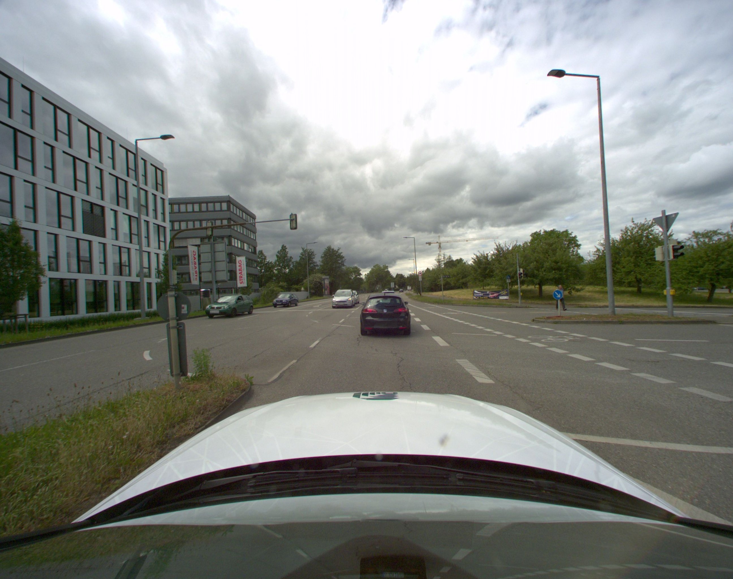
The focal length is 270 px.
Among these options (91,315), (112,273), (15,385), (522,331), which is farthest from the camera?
(112,273)

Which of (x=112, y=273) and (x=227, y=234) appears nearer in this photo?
(x=112, y=273)

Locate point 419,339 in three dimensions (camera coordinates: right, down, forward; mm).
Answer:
(1481, 1578, 8450)

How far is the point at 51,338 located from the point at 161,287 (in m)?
18.0

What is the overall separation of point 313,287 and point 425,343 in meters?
58.7

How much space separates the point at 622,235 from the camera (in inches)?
1196

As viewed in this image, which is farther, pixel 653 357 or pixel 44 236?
pixel 44 236

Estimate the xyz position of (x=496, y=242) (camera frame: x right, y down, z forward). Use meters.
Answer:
(16.42, -5.85, 36.07)

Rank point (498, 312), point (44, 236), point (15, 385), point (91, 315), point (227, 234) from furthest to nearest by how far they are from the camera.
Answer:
point (227, 234), point (91, 315), point (44, 236), point (498, 312), point (15, 385)

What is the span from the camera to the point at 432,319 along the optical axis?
14.2 metres

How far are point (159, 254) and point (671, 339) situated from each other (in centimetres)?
4265

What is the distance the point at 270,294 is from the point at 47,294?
26.5 meters

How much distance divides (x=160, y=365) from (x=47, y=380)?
5.70 ft

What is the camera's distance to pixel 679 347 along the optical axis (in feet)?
21.2

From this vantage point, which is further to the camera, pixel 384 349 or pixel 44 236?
pixel 44 236

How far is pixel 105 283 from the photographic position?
2607 cm

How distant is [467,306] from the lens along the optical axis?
2487 centimetres

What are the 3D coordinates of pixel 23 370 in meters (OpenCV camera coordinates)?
(-7.78, 1.81, 6.12)

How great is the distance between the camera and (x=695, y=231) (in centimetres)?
2343

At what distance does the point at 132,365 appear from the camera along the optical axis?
6292 millimetres

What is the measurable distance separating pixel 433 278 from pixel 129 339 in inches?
2416

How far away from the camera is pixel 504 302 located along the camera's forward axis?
88.5ft

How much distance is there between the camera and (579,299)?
26.5 metres
